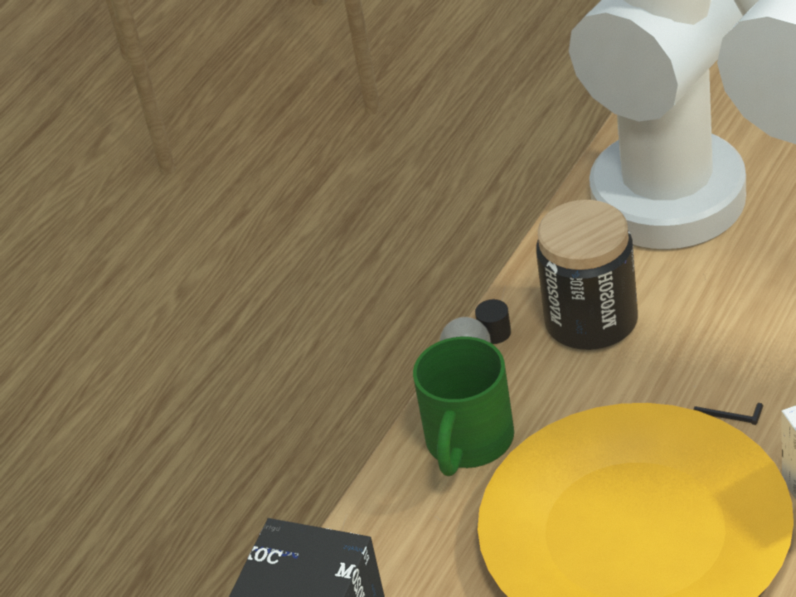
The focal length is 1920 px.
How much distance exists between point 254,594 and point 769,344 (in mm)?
574

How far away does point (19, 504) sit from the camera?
112.03 inches

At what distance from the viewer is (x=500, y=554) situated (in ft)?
4.741

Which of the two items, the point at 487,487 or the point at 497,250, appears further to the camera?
the point at 497,250

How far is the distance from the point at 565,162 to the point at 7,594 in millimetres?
1184

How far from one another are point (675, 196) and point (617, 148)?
0.302 feet

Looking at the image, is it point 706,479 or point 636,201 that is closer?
point 706,479

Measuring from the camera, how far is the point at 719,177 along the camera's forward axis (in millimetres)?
1699

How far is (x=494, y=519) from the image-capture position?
57.89 inches

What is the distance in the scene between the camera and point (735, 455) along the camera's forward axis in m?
1.486

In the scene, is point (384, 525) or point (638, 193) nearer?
point (384, 525)

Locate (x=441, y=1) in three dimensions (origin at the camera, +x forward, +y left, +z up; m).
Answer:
(3.657, -0.083, 0.565)

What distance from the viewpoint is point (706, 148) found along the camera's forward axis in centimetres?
166.8

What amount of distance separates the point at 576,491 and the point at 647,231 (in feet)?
0.943

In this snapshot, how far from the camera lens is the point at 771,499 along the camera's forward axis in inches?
56.98

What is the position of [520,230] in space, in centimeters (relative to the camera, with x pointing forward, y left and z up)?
(313.9, -20.0, 11.0)

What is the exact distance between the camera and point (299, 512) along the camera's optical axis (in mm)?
2757
